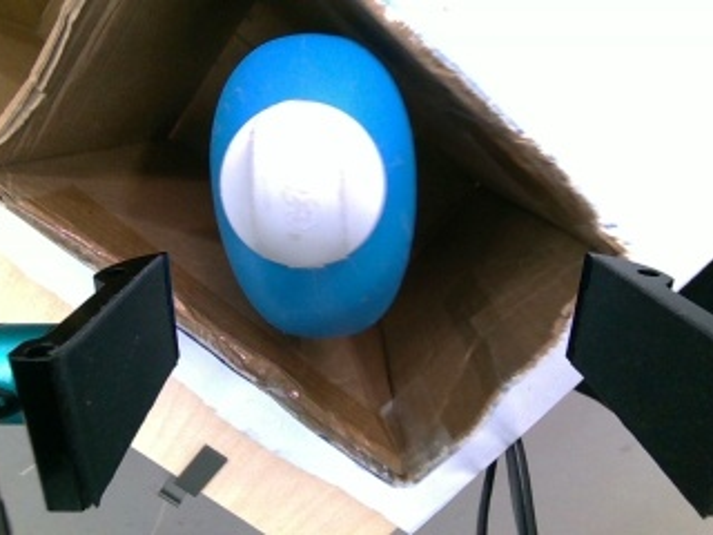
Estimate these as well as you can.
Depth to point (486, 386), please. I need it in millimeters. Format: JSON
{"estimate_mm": 149}

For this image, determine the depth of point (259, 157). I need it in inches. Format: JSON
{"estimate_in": 3.3}

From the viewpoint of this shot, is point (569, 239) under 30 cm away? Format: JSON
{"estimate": true}

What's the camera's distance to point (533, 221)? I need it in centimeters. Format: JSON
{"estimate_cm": 19.3}

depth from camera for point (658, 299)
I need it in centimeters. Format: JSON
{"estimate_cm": 7.9}

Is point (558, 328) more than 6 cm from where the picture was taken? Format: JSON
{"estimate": true}

